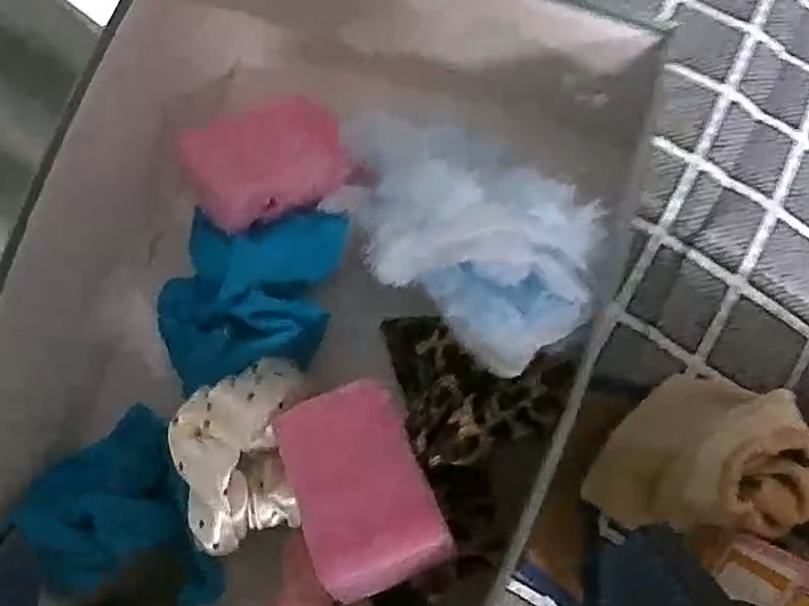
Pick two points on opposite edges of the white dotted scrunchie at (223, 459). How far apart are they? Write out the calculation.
Physical span ≈ 6.6 cm
Edge pixels: (231, 553), (236, 376)
Span in pixels = √((236 - 231)² + (553 - 376)²) = 177 px
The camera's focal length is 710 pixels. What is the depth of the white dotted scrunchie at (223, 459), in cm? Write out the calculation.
Depth = focal length · physical span / span in pixels = 710 · 6.6 / 177 = 26.5 cm
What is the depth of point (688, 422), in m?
0.216
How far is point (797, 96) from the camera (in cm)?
26.3
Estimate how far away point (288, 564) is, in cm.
25.6
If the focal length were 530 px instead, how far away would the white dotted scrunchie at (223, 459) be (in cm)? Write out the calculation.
Depth = focal length · physical span / span in pixels = 530 · 6.6 / 177 = 19.8 cm
